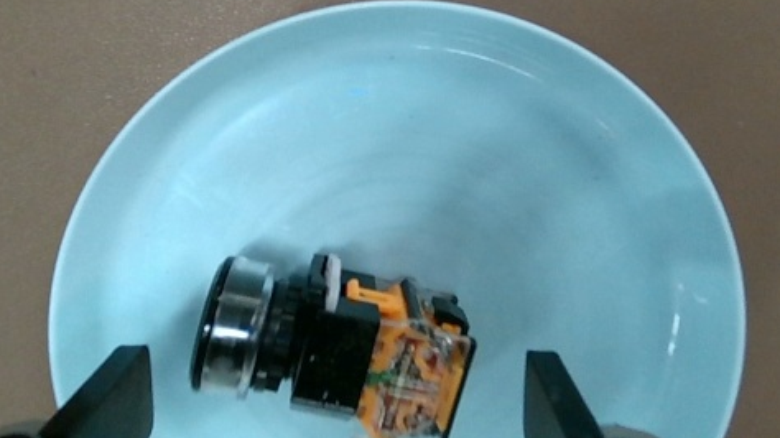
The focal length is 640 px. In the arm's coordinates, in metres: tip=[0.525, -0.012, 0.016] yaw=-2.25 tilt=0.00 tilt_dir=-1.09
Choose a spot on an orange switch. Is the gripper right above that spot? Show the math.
Orange switch: pixel (333, 356)
Spot straight below the gripper: (343, 366)
Error right in the picture ≈ -0.001 m
Error up in the picture ≈ 0.007 m
Picture right, in the arm's axes = (cos(yaw), sin(yaw)) = (cos(-2.25), sin(-2.25)) = (-0.628, -0.778)
Picture up, in the arm's axes = (-sin(yaw), cos(yaw)) = (0.778, -0.628)
Move = error right * picture right + error up * picture up = -0.001 * (-0.628, -0.778) + 0.007 * (0.778, -0.628) = (0.006, -0.004) m
Target = tip + move = (0.525, -0.012) + (0.006, -0.004) = (0.531, -0.016) m
Distance to move = sqrt(0.006^2 + (-0.004)^2) = 0.007 m
Lined up (within 0.02 m)? 0.007 < 0.02, so yes
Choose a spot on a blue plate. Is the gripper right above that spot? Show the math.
Blue plate: pixel (515, 134)
Spot straight below the gripper: (343, 366)
Error right in the picture ≈ 0.049 m
Error up in the picture ≈ 0.057 m
Picture right, in the arm's axes = (cos(yaw), sin(yaw)) = (cos(-2.25), sin(-2.25)) = (-0.628, -0.778)
Picture up, in the arm's axes = (-sin(yaw), cos(yaw)) = (0.778, -0.628)
Move = error right * picture right + error up * picture up = 0.049 * (-0.628, -0.778) + 0.057 * (0.778, -0.628) = (0.014, -0.074) m
Target = tip + move = (0.525, -0.012) + (0.014, -0.074) = (0.539, -0.086) m
Distance to move = sqrt(0.014^2 + (-0.074)^2) = 0.075 m
Lined up (within 0.02 m)? 0.075 >= 0.02, so no
